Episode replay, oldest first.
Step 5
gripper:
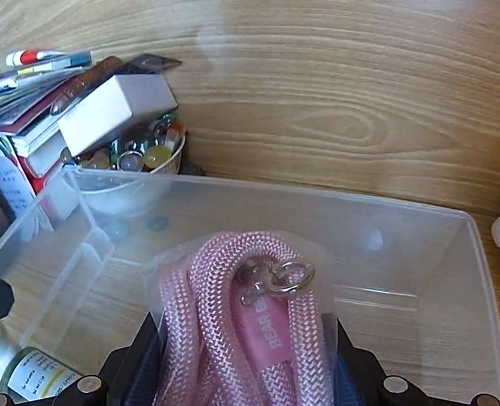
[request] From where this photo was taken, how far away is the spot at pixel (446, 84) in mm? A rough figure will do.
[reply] ~204 mm
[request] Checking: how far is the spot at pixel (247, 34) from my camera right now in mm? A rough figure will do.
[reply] ~228 mm
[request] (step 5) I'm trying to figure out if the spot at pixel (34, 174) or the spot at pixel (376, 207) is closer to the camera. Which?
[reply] The spot at pixel (376, 207)
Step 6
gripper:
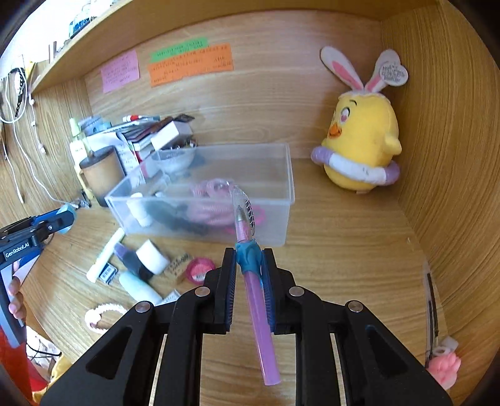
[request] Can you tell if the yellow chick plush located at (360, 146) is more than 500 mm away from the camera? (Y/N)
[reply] N
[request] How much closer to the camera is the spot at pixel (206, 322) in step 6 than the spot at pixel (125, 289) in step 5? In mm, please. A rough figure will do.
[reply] 153 mm
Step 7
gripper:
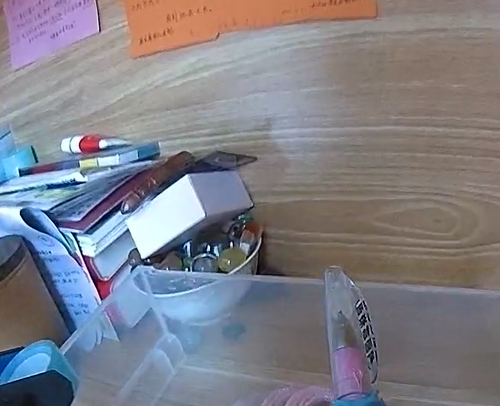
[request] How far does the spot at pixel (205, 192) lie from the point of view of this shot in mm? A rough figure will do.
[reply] ~328 mm
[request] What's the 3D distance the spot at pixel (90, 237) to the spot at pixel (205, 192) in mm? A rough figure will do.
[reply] ~94 mm
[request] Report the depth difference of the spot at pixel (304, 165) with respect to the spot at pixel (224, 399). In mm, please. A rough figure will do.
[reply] ~71 mm
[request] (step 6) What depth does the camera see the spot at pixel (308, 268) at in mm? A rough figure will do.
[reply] ~206 mm
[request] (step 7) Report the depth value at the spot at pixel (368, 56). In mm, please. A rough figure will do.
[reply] ~292 mm
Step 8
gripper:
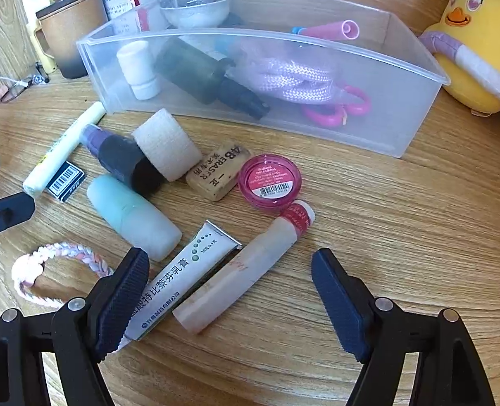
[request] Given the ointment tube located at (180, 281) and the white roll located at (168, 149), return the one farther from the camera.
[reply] The white roll
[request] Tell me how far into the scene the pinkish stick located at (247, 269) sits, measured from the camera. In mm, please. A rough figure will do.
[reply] ~110 mm
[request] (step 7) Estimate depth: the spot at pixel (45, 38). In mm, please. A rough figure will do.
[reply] ~414 mm
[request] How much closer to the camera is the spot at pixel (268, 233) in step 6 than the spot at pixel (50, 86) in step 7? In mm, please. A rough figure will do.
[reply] 213 mm
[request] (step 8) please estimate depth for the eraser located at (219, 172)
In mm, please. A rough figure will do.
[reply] ~145 mm
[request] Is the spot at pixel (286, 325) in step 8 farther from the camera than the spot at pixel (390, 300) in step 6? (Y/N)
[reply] N
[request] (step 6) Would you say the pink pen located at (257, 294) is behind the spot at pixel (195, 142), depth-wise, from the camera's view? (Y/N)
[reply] N
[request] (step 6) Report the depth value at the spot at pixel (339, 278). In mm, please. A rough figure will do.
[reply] ~189 mm
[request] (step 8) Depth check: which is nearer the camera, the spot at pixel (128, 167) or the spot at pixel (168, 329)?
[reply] The spot at pixel (168, 329)
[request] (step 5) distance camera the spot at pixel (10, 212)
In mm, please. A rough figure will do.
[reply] ~260 mm
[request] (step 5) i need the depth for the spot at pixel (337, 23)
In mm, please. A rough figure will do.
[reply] ~205 mm
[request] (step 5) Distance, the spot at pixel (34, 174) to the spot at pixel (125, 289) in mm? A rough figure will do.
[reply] ~128 mm
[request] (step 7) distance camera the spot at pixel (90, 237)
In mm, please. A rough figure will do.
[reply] ~333 mm
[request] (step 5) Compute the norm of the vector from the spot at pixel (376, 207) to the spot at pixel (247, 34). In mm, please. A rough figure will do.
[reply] ~161 mm
